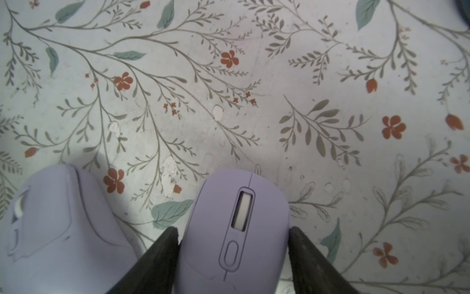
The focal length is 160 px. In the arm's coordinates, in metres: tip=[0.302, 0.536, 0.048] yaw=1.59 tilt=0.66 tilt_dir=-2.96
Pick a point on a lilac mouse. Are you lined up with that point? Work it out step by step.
Lilac mouse: pixel (218, 216)
Spot straight below the gripper: (233, 238)
Gap right in the image ≈ -0.005 m
Gap up in the image ≈ 0.014 m
Image right, in the arm's axes = (cos(yaw), sin(yaw)) = (cos(1.59), sin(1.59)) = (-0.019, 1.000)
Image up, in the arm's axes = (-sin(yaw), cos(yaw)) = (-1.000, -0.019)
Move = gap right × image right + gap up × image up = -0.005 × (-0.019, 1.000) + 0.014 × (-1.000, -0.019) = (-0.014, -0.005) m
Target = tip + move = (0.302, 0.536) + (-0.014, -0.005) = (0.288, 0.531) m
Distance to move = √((-0.014)² + (-0.005)²) = 0.015 m
Lined up (within 0.02 m)? 0.015 < 0.02, so yes
